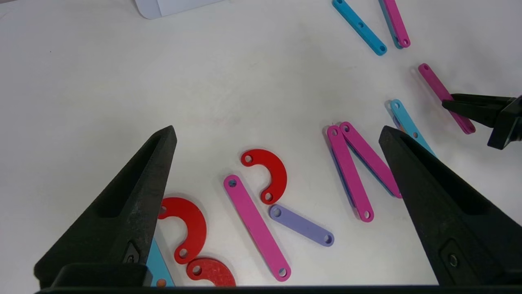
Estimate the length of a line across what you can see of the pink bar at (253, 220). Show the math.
Real size ≈ 13.0 cm
Edges: (228, 176), (286, 279)
Apparent size = √((286 − 228)² + (279 − 176)²) = 118 px
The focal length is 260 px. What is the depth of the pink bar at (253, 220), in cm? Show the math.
Depth = focal length × real size ÷ apparent size = 260 × 13.0 ÷ 118 = 28.6 cm
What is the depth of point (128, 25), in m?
0.327
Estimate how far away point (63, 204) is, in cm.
26.2
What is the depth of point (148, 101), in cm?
30.9
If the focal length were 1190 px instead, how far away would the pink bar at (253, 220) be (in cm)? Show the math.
Depth = focal length × real size ÷ apparent size = 1190 × 13.0 ÷ 118 = 131.1 cm
